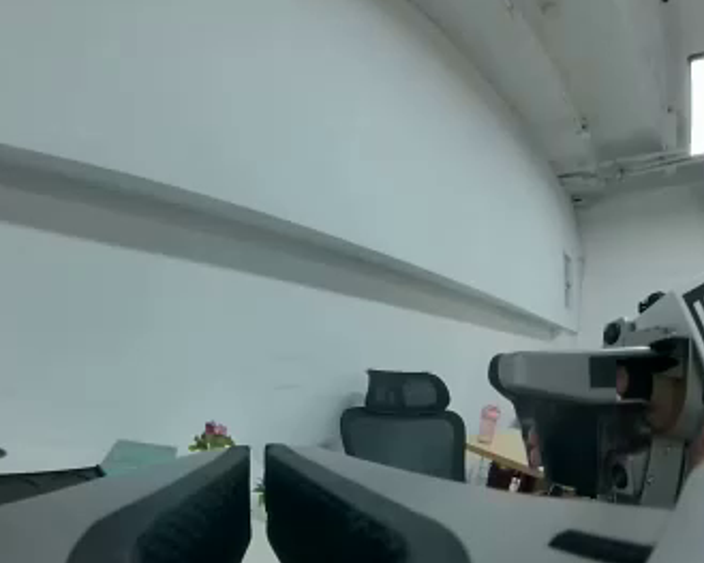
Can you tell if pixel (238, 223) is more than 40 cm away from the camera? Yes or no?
Yes
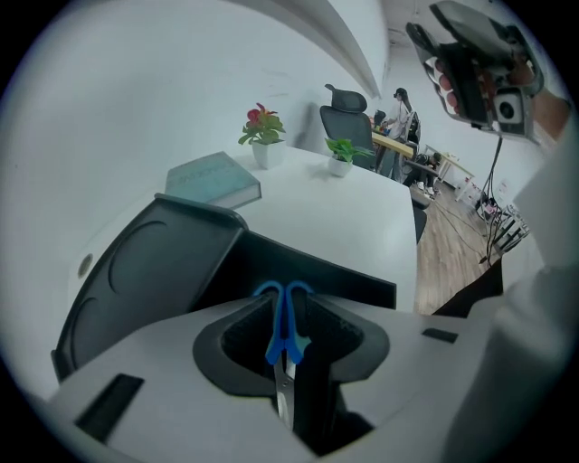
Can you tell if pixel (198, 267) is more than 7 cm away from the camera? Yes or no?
Yes
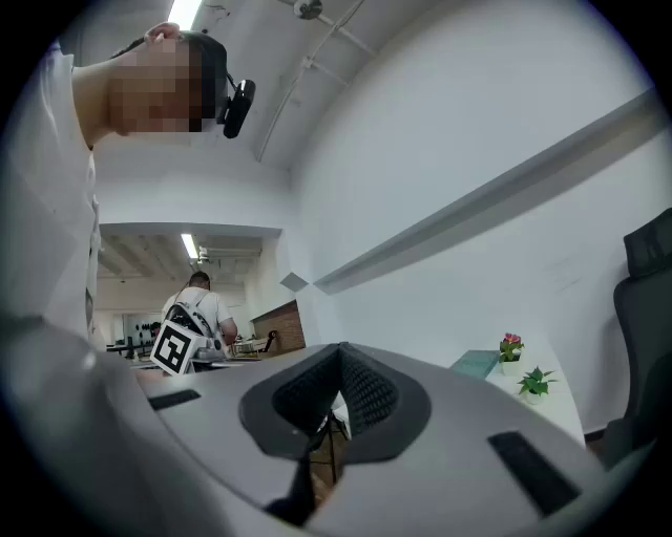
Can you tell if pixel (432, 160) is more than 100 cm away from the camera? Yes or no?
No
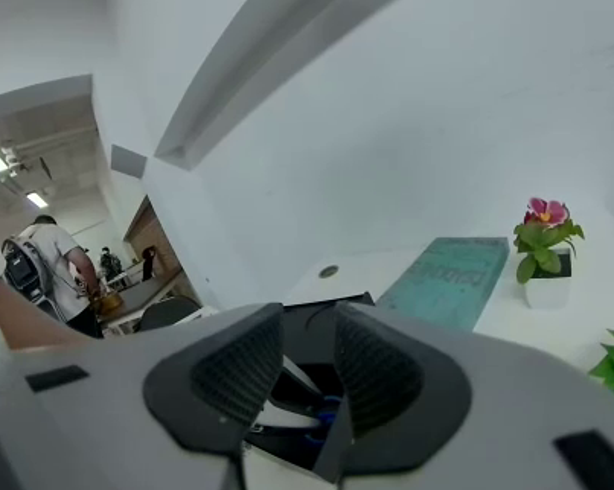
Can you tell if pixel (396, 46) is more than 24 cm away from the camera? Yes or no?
Yes
